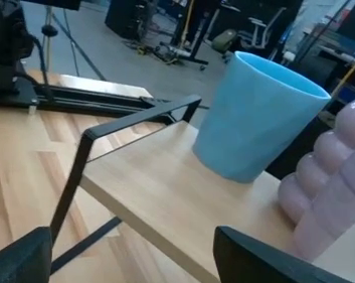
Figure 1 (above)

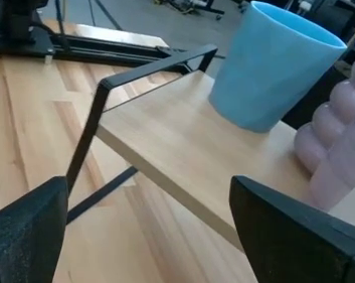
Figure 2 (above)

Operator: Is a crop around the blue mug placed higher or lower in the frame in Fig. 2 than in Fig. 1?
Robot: higher
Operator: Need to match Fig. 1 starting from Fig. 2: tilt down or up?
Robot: up
